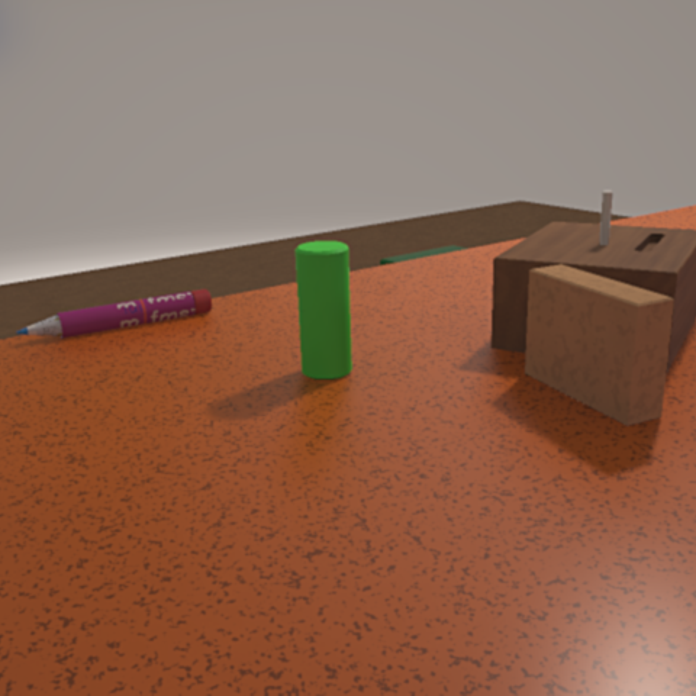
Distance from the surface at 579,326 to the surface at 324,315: 11 centimeters
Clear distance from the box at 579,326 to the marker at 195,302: 20 centimeters
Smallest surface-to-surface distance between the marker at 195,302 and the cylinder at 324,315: 11 centimeters
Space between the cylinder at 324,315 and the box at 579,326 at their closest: 8 centimeters
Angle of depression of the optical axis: 19°
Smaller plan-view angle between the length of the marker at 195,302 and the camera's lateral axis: 29°
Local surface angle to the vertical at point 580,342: 0°
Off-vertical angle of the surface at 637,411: 0°
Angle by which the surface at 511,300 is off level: 90°
